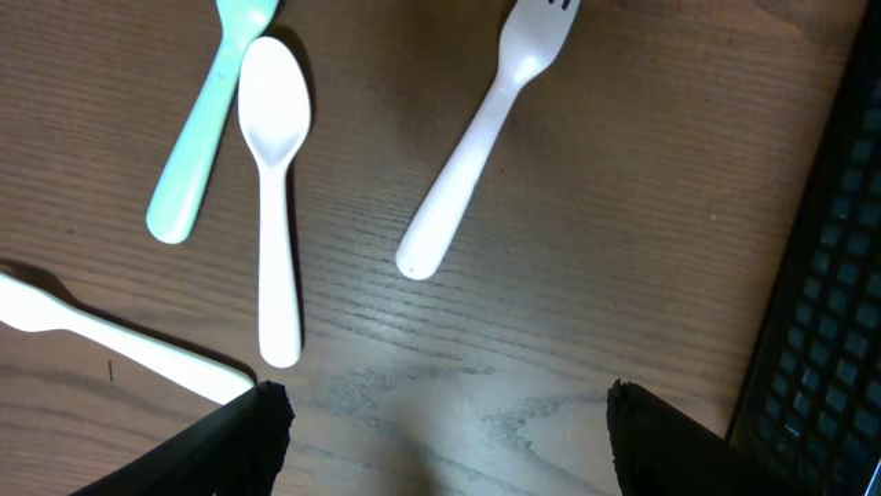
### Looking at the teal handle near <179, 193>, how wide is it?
1.7 centimeters

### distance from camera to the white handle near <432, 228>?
21.6 centimeters

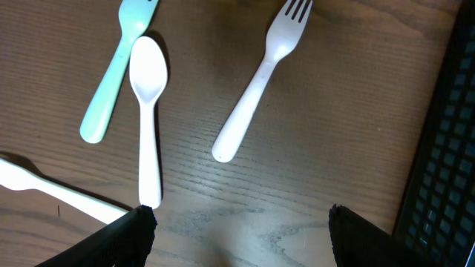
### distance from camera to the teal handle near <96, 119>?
21.7 centimeters

